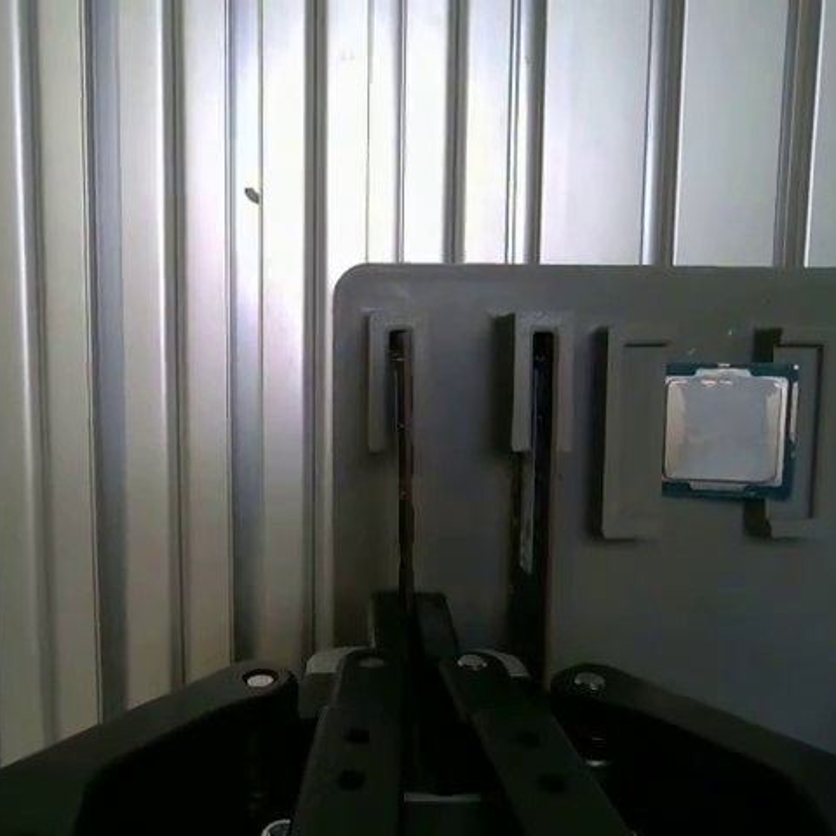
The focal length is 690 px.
1. gripper aperture needed for the square processor chip at pixel (x=728, y=413), in mm? Tell me briefly.
33 mm or so.
2. Depth estimate for the grey plastic tray at pixel (x=751, y=608), please. (Unit: mm) Tell me briefly.
201 mm, roughly.
